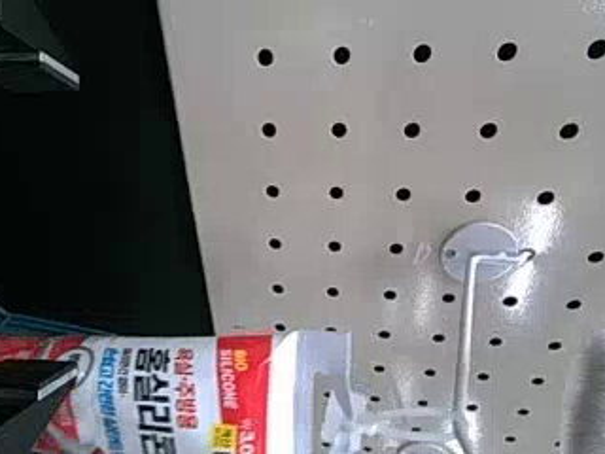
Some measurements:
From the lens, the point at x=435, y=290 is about 21.1 centimetres away.
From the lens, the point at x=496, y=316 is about 21.7 centimetres away.
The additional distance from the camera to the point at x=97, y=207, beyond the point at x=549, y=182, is 6.1 centimetres.
